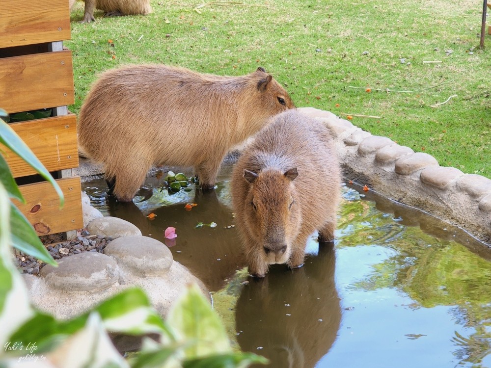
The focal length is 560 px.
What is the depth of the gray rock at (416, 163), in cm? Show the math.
Endpoints: (395, 171), (435, 158)
True size ≈ 34.3 cm
Apparent size = √((435 - 395)² + (171 - 158)²) = 42 px
Depth = focal length × true size / apparent size = 560 × 34.3 / 42 = 457.3 cm
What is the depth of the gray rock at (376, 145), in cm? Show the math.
Endpoints: (358, 153), (389, 138)
True size ≈ 30.6 cm
Apparent size = √((389 - 358)² + (153 - 138)²) = 34 px
Depth = focal length × true size / apparent size = 560 × 30.6 / 34 = 504.0 cm
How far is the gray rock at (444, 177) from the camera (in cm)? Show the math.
Endpoints: (421, 171), (463, 174)
True size ≈ 32.3 cm
Apparent size = √((463 - 421)² + (174 - 171)²) = 42 px
Depth = focal length × true size / apparent size = 560 × 32.3 / 42 = 430.7 cm
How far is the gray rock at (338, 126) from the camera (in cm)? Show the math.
Endpoints: (326, 125), (353, 125)
True size ≈ 26.3 cm
Apparent size = 353 - 326 = 27 px
Depth = focal length × true size / apparent size = 560 × 26.3 / 27 = 545.5 cm
